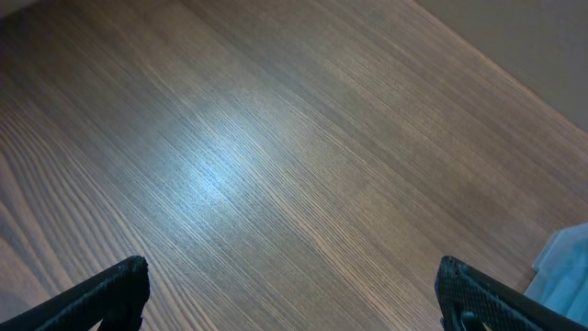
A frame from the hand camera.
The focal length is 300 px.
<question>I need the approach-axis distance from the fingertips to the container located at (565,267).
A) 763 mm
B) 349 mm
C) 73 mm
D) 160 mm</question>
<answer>D</answer>
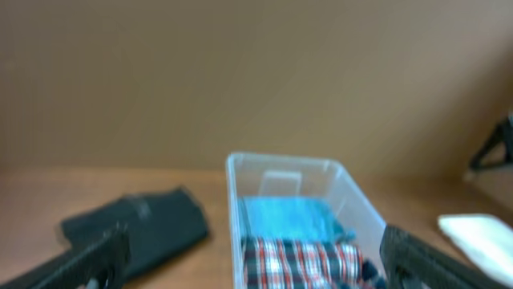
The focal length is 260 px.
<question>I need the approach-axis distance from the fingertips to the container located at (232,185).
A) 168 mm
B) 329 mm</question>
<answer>B</answer>
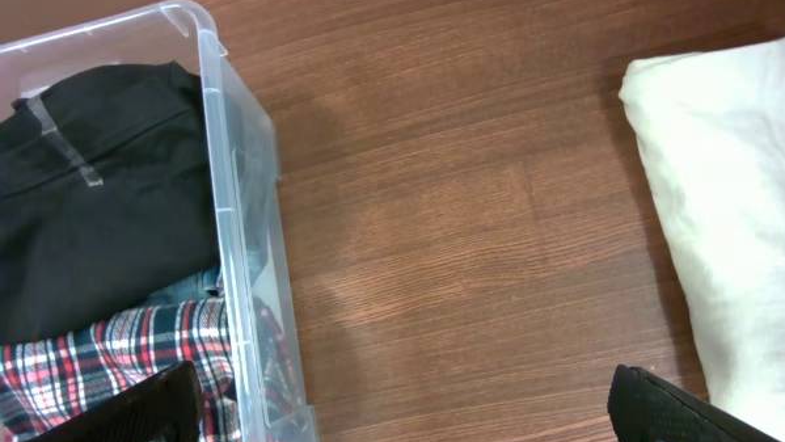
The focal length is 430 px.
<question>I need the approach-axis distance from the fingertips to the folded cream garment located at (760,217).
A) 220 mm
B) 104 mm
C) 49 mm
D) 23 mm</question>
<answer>A</answer>
